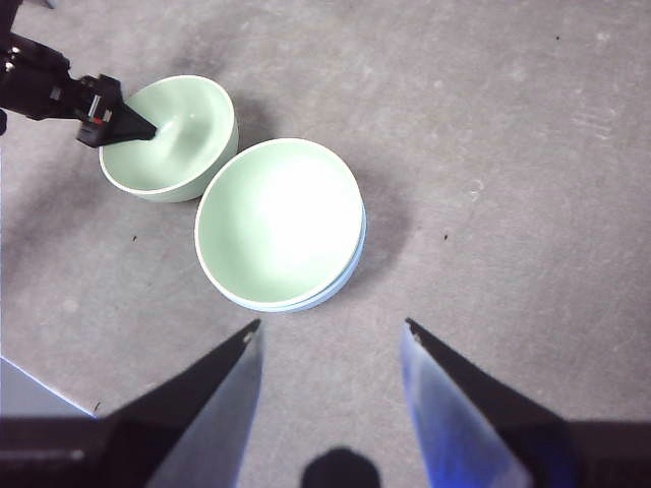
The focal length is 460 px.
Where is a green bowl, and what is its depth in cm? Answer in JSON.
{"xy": [279, 223], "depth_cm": 40.8}
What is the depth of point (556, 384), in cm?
32.6
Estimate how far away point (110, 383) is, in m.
0.396
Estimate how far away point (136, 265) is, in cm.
44.1
